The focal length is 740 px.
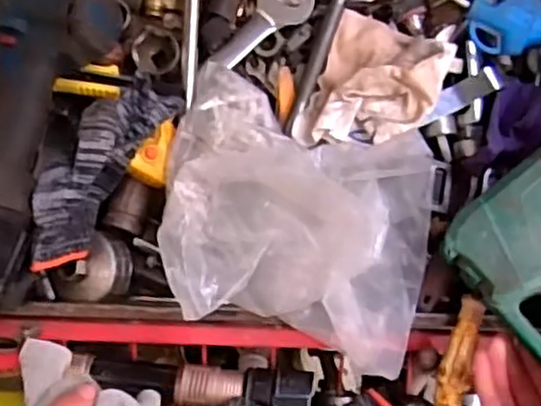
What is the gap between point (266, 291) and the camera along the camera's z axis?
0.599 m

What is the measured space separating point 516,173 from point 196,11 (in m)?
0.303

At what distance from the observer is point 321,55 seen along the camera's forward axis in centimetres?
65.0

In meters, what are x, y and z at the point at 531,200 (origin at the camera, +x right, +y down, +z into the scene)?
(0.199, -0.002, 0.561)

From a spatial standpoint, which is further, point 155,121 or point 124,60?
point 124,60

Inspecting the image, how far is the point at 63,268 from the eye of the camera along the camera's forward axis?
0.627 metres

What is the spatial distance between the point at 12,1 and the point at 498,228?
1.377ft

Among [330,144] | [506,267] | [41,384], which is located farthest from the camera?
[330,144]

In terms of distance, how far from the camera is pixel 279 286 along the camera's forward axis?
59.7 centimetres

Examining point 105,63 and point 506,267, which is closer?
point 506,267

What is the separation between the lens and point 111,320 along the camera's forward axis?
628mm

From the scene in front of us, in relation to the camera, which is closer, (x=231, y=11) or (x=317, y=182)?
(x=317, y=182)

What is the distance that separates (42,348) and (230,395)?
6.50 inches

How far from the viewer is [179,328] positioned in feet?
2.055

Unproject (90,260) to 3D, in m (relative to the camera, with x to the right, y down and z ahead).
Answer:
(-0.152, 0.049, 0.633)

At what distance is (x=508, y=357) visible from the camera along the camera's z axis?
568 mm

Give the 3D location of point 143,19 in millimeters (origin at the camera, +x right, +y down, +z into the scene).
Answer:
(-116, -167, 680)

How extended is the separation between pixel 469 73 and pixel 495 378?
0.266 metres

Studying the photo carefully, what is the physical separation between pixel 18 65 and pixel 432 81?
1.132 feet

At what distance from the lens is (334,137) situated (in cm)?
62.8

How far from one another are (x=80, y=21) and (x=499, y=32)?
0.346 m

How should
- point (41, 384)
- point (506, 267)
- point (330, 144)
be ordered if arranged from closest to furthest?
point (41, 384)
point (506, 267)
point (330, 144)

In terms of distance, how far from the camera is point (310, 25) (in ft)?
2.182
